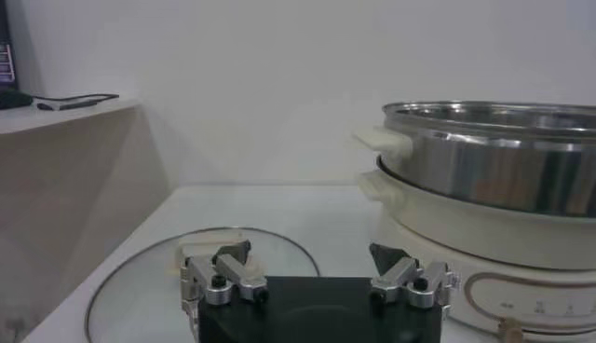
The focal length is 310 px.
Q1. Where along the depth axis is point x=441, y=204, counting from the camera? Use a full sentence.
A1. In this image, the depth of point x=441, y=204 is roughly 30.2 cm.

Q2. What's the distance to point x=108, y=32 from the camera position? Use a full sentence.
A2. The distance between the lens and point x=108, y=32 is 64.6 cm.

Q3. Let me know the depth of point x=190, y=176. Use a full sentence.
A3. The picture puts point x=190, y=176 at a depth of 74.4 cm.

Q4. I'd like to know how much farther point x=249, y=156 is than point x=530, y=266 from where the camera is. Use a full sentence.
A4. Point x=249, y=156 sits deeper in the scene than point x=530, y=266, by 45.3 cm.

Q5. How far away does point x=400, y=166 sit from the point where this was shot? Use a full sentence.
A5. Relative to the camera, point x=400, y=166 sits at a depth of 33.7 cm.

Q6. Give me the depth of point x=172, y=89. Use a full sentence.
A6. The range from the camera to point x=172, y=89 is 68.2 cm.

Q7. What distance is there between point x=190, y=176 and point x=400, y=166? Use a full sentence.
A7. Point x=190, y=176 and point x=400, y=166 are 55.5 cm apart.

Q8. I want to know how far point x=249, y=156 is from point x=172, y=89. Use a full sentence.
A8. distance from point x=249, y=156 to point x=172, y=89 is roughly 22.4 cm

